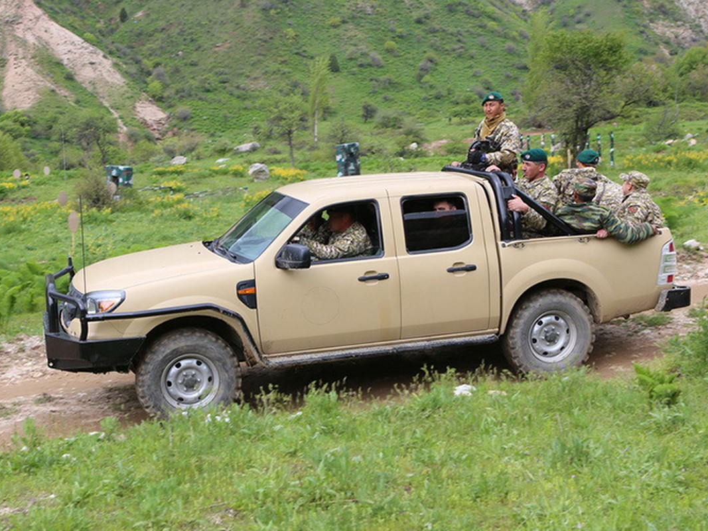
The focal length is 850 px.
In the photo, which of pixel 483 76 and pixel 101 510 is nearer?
pixel 101 510

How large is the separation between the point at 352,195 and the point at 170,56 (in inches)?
2878

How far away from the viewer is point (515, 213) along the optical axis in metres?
7.44

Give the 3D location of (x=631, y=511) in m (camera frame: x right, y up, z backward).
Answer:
(1.39, -1.23, -4.25)

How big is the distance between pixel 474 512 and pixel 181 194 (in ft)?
87.4

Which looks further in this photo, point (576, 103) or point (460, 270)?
point (576, 103)

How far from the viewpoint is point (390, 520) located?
4.31 m

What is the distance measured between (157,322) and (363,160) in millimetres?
32832

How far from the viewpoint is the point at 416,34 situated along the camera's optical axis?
3112 inches

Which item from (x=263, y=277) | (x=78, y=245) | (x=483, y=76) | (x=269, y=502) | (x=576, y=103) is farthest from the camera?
(x=483, y=76)

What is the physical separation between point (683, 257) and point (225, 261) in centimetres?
776

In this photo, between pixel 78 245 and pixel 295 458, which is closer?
pixel 295 458

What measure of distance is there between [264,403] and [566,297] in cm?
290

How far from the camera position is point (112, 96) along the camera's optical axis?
68.3 meters

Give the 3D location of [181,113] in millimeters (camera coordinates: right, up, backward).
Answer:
(-13467, 11837, -66225)

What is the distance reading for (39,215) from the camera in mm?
23837

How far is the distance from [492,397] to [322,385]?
200 centimetres

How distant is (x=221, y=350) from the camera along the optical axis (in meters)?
6.75

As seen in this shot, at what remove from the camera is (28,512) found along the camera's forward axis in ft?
15.0

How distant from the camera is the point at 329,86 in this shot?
69.9 meters

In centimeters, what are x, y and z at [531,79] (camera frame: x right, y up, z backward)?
(1066, 1116, -5081)

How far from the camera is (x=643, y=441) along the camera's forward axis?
528cm

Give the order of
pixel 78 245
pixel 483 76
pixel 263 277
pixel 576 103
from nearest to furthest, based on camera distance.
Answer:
pixel 263 277 < pixel 78 245 < pixel 576 103 < pixel 483 76
